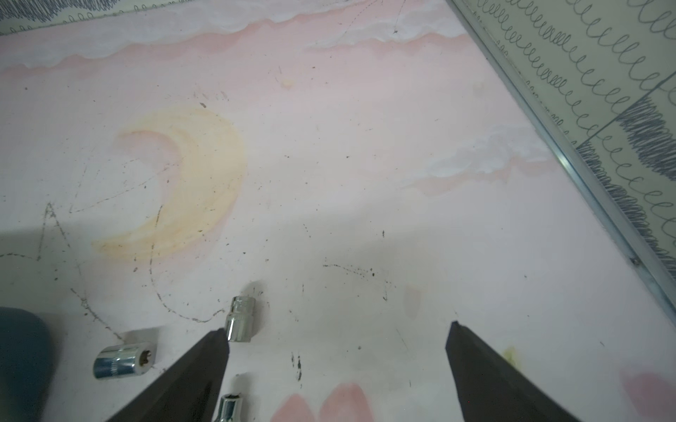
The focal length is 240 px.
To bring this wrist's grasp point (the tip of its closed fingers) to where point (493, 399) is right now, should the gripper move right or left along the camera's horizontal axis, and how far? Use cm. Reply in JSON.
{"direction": "right", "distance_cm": 4.7}

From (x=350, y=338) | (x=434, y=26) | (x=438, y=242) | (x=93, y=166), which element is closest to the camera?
(x=350, y=338)

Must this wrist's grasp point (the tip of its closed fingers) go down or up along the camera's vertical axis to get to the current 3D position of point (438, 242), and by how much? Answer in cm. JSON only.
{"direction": "up", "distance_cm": 2.5}

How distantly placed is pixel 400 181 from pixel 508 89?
0.16 meters

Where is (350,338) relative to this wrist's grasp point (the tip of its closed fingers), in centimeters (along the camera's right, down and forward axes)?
(1.1, 3.3, 6.6)

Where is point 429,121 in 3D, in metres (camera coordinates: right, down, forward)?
(0.093, -0.077, 0.231)

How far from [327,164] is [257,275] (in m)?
0.11

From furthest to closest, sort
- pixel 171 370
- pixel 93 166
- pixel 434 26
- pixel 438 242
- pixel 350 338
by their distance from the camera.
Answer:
pixel 434 26, pixel 93 166, pixel 438 242, pixel 350 338, pixel 171 370

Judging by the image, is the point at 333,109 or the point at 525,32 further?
the point at 525,32

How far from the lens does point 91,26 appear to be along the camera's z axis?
0.31m

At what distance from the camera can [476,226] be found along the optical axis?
0.620 ft

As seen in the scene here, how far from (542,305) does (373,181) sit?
5.74 inches

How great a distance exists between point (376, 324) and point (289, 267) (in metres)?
0.07

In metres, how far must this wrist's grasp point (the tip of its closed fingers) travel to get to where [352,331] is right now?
0.07

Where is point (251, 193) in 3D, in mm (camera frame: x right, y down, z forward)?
(-73, -11, 208)

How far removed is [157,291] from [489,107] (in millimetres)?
330

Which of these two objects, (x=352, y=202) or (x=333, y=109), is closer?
(x=352, y=202)

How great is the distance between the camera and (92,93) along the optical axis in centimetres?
26.3

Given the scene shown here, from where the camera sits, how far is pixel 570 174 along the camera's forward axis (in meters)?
0.21

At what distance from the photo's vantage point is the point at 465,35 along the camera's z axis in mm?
279

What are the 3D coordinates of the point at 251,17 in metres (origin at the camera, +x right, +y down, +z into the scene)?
(-0.108, -0.230, 0.307)

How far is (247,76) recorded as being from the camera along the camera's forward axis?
26.5cm

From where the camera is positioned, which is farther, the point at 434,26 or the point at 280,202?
the point at 434,26

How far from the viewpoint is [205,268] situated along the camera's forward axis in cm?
18.3

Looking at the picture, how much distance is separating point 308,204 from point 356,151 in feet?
0.22

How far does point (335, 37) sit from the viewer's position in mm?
286

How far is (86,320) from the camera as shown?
0.17 m
